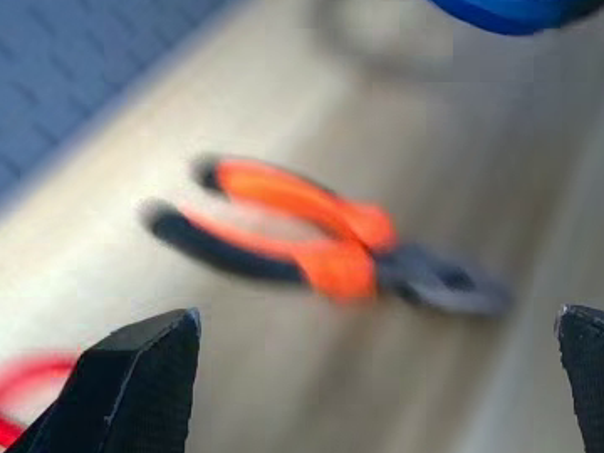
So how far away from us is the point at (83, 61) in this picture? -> Roughly 350 millimeters.
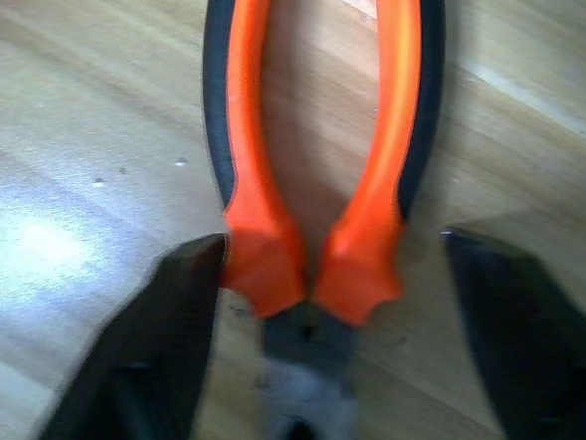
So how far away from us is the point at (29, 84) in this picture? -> Roughly 108 millimeters.
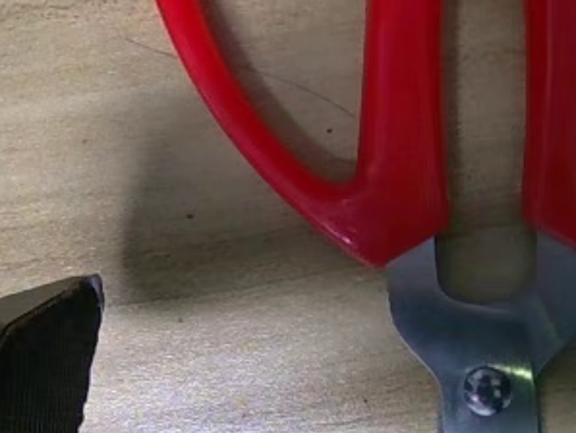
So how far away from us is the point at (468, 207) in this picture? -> Roughly 108 millimeters.
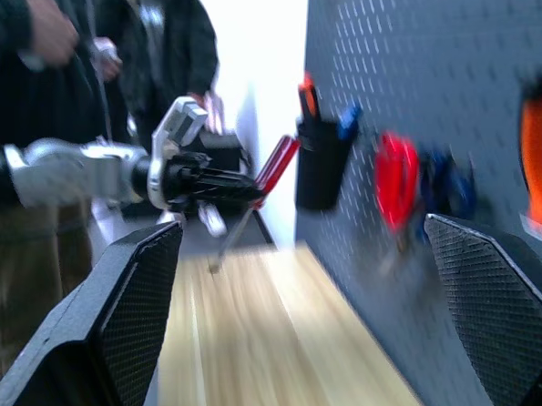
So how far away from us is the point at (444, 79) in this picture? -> Roughly 329 millimeters.
